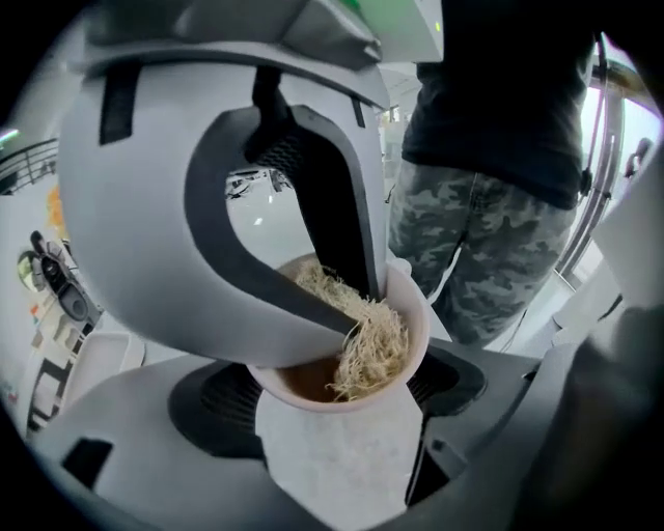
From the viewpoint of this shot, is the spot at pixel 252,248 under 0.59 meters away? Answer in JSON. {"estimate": true}
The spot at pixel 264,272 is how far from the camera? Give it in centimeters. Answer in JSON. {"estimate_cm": 4.5}
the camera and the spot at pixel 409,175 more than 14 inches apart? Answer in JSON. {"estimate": false}
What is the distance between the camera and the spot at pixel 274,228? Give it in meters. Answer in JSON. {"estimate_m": 0.353}
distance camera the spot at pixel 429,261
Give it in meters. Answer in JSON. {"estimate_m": 0.336}
